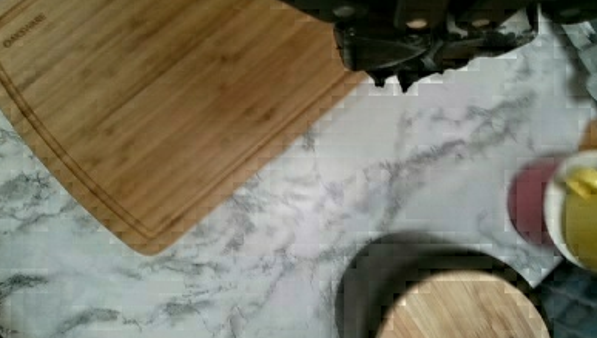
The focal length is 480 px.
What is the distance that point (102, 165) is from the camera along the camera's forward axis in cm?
48.3

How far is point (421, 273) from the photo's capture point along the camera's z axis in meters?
0.370

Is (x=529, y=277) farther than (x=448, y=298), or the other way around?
(x=529, y=277)

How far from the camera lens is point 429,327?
35.8 centimetres

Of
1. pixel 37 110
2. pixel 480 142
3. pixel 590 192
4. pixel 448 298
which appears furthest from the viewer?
pixel 480 142

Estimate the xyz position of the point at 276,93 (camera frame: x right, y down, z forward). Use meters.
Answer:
(-0.023, -0.079, 0.497)

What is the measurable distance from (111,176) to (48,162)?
0.207ft

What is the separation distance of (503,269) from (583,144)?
25.1cm

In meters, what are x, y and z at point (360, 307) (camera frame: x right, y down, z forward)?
(0.052, 0.117, 0.403)

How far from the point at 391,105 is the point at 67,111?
33.5 centimetres

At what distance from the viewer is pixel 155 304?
49.7cm

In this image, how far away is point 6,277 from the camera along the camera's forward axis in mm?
485

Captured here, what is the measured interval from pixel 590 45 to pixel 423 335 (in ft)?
1.219

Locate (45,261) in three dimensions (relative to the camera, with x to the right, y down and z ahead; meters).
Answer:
(-0.255, 0.093, 0.488)

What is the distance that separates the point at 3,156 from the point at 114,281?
0.167 meters

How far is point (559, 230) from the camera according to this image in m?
0.455

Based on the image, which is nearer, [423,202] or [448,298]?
[448,298]

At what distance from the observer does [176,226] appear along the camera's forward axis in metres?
0.493

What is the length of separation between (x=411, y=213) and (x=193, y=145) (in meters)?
0.245

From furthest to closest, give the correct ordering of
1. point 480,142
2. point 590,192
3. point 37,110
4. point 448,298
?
point 480,142 > point 37,110 > point 590,192 > point 448,298

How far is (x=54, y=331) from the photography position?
489mm

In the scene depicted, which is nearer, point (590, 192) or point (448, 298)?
point (448, 298)

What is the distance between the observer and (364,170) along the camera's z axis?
0.518 m
